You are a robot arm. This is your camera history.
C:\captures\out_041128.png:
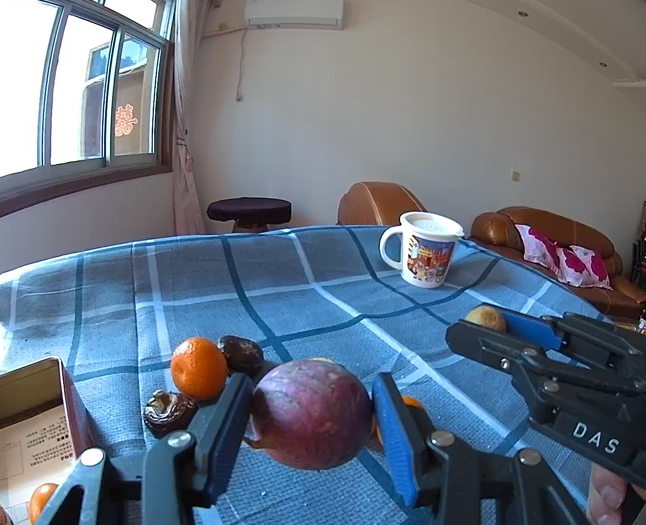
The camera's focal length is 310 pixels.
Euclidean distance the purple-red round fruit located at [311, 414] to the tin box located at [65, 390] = 16.2 cm
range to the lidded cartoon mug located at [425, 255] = 43.1 cm
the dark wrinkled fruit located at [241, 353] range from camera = 22.8 cm
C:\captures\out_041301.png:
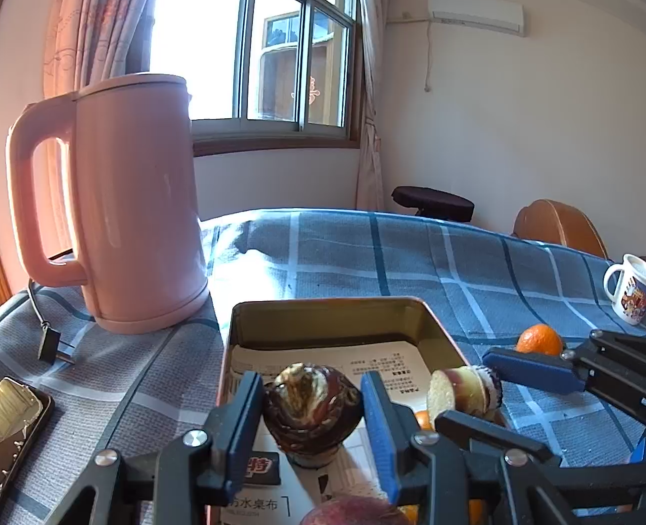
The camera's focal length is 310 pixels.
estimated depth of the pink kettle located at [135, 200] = 21.6 cm
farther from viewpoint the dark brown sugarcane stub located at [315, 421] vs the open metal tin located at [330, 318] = The open metal tin
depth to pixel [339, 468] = 14.4 cm
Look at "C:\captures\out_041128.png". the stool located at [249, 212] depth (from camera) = 197.6 cm
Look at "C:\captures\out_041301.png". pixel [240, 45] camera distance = 113.5 cm
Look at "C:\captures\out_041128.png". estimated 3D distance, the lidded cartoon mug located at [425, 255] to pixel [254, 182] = 222.4 cm
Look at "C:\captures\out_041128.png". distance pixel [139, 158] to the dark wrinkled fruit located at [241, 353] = 206.7 cm
